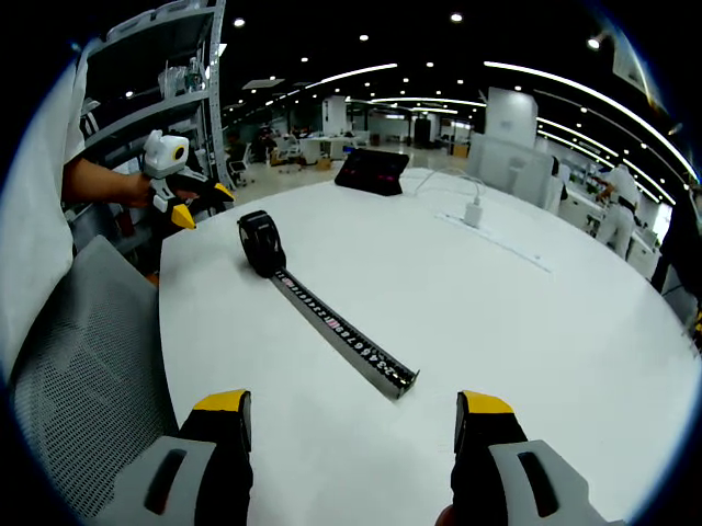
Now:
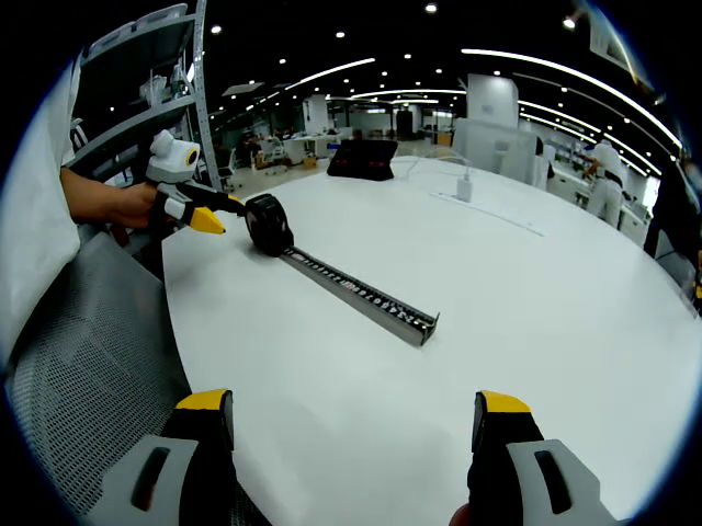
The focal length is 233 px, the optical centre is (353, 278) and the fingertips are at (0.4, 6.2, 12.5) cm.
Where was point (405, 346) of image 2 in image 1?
[381, 398]
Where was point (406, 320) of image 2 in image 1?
[385, 372]
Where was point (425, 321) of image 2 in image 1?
[404, 375]
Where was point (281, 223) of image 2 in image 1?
[273, 244]
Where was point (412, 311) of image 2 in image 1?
[393, 362]
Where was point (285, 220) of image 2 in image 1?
[278, 241]
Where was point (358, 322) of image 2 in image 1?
[336, 366]
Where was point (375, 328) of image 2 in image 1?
[353, 374]
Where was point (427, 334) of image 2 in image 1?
[403, 390]
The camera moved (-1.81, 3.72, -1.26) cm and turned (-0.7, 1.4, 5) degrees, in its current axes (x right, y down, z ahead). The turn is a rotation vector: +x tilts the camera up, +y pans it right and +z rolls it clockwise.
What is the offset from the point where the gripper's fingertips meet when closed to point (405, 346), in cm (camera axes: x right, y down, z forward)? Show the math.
In image 1: (381, 398)
Lens distortion: too large to triangulate
Depth: about 19.0 cm
Right of the camera: about 4.4 cm
Down from the camera: about 5.9 cm
From the fingertips = (right, down, depth) - fingertips = (4.4, 5.9, 19.0) - (0.4, 6.2, 12.5) = (4.0, -0.3, 6.5) cm
Between the fingers? no
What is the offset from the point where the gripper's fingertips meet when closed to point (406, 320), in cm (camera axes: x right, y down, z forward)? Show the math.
In image 1: (385, 372)
Lens distortion: too large to triangulate
Depth: about 20.2 cm
Right of the camera: about 4.7 cm
Down from the camera: about 3.8 cm
From the fingertips = (right, down, depth) - fingertips = (4.7, 3.8, 20.2) - (0.4, 6.2, 12.5) = (4.3, -2.4, 7.7) cm
Between the fingers? no
